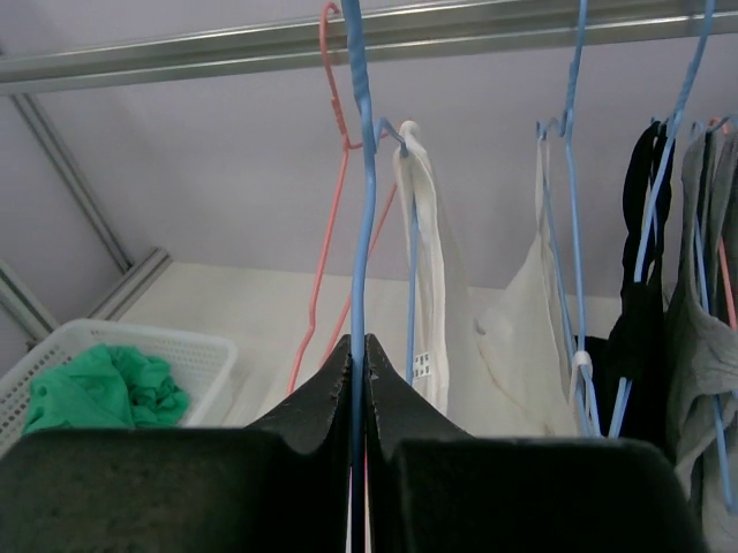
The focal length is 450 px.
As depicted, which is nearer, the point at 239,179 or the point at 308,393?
the point at 308,393

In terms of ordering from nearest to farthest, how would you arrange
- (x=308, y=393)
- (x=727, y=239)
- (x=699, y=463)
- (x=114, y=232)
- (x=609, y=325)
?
(x=308, y=393) < (x=699, y=463) < (x=727, y=239) < (x=609, y=325) < (x=114, y=232)

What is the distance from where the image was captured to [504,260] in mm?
775

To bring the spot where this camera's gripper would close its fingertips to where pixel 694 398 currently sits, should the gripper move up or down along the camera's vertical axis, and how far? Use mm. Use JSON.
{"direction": "down", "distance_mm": 58}

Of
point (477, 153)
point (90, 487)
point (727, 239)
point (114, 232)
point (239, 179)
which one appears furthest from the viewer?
point (114, 232)

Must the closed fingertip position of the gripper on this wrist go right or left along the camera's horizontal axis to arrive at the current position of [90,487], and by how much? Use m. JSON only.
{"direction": "left", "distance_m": 0.016}

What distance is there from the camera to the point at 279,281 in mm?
922

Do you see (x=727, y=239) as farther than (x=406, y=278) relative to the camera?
No

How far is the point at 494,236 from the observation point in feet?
2.458

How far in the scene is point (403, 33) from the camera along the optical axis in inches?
11.67

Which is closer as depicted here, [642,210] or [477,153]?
[642,210]

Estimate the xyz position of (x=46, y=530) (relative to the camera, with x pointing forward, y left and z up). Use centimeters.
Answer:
(2.9, 2.1, -1.7)

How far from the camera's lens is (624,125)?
579 mm

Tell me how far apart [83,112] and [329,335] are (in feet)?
1.997

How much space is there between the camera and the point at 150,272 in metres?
0.983

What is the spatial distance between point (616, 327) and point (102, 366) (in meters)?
0.616

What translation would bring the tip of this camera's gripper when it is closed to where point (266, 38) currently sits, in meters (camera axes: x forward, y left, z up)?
(0.176, 0.070, 0.196)

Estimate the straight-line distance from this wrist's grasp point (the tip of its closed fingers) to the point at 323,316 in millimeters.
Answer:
683

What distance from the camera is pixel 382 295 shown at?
0.844 meters

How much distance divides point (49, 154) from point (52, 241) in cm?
17.0

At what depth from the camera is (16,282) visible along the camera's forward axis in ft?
2.322

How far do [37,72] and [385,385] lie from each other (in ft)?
1.597

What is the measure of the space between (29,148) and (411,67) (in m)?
0.740

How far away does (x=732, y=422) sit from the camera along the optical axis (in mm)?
259

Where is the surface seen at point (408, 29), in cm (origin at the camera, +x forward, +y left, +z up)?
(29.3, -2.6, 16.4)

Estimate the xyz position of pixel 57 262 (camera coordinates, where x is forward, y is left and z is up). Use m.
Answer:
(0.921, 0.642, 0.038)

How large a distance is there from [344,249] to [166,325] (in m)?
0.375
